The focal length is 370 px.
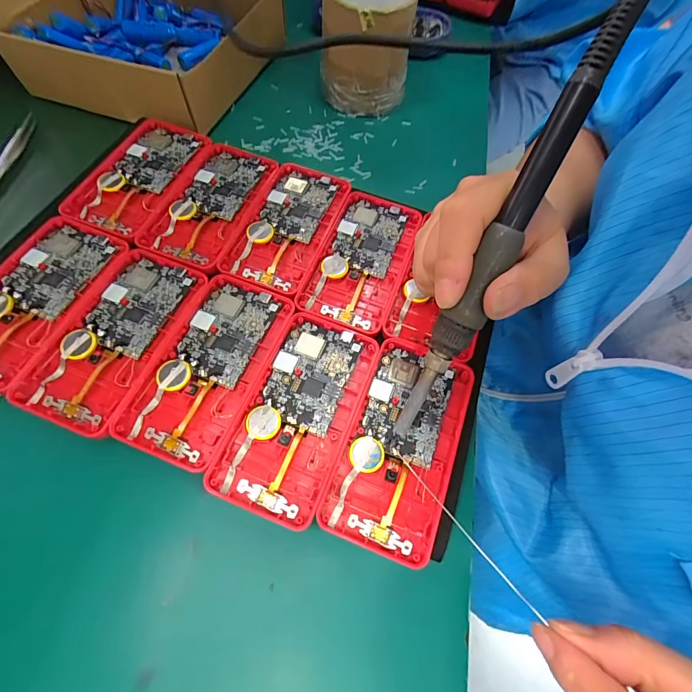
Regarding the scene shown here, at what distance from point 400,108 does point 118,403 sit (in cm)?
37.4

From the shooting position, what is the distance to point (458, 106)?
395 millimetres

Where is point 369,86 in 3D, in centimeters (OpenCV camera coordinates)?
(2.3, -24.9, 35.7)

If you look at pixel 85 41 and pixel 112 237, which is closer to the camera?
pixel 112 237

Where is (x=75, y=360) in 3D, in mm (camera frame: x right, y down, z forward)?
(-163, 9, 224)

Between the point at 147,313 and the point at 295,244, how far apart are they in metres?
0.113

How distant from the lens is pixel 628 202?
7.27 inches

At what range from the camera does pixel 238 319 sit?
0.245 meters

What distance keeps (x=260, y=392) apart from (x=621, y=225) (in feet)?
0.699

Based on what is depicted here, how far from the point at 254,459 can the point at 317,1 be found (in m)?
0.523

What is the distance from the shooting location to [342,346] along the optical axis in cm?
24.2

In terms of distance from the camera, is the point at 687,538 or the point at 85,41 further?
the point at 85,41

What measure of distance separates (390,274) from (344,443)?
0.127 meters

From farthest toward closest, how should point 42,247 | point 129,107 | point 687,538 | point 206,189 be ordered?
point 129,107
point 206,189
point 42,247
point 687,538

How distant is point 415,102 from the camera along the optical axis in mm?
386

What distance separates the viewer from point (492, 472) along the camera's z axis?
0.929 ft

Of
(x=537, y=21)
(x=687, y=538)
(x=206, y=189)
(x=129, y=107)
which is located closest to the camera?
(x=687, y=538)

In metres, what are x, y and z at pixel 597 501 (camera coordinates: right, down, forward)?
(0.137, 0.084, 0.201)

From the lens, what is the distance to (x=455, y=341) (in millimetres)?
174

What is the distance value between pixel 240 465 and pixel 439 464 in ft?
0.372

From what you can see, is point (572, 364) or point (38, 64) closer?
point (572, 364)

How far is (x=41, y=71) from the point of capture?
1.080ft

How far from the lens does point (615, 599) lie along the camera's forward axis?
220 millimetres
